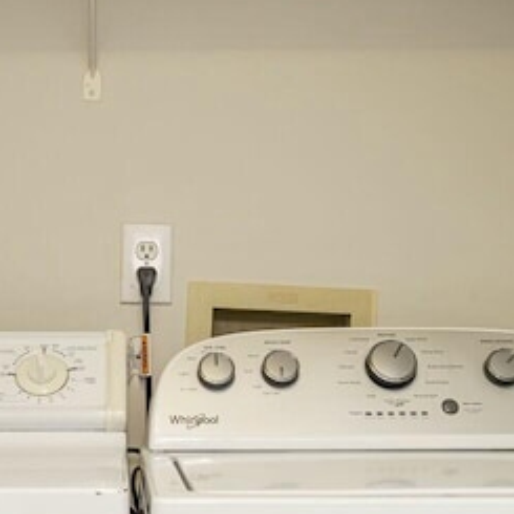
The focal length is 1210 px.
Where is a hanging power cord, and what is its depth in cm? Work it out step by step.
Pixel: (147, 322)
Edge pixels: (145, 265), (147, 410)
Size in pixels = √((147 - 145)² + (410 - 265)²) = 145 px
True size ≈ 20.0 cm
Distance from the camera = focal length · true size / size in pixels = 1210 · 20.0 / 145 = 166.9 cm
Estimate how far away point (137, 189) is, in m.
1.694
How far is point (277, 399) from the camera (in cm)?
140.7
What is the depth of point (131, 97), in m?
1.693
